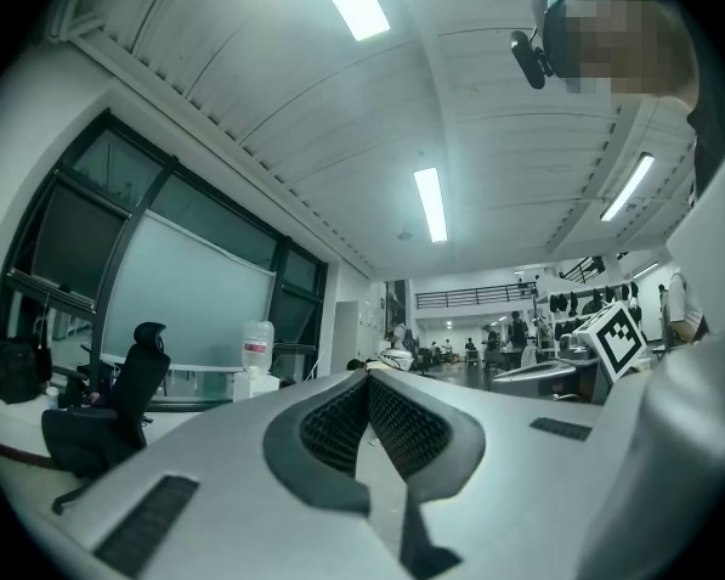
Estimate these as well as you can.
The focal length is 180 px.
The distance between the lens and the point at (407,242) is ten feet.
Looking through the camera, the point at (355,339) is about eight feet away.
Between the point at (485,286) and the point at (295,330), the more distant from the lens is the point at (485,286).
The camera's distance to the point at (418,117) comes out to four feet.
